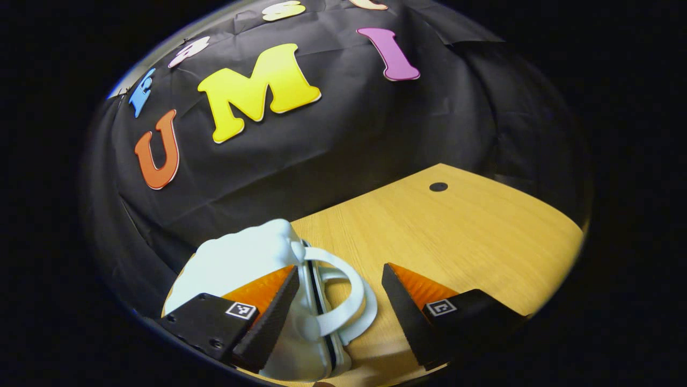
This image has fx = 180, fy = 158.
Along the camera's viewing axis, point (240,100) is 33.9cm out.
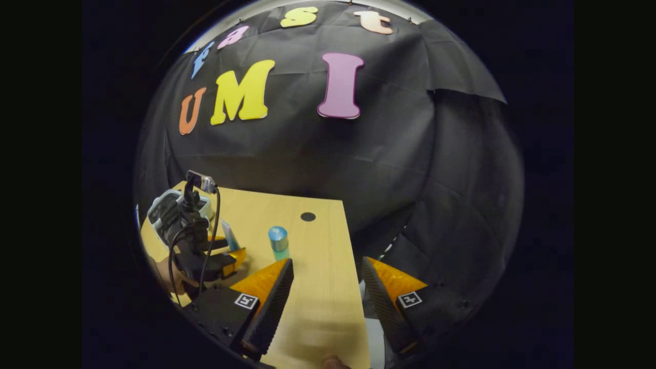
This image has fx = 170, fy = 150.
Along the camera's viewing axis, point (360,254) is 97.9cm out.
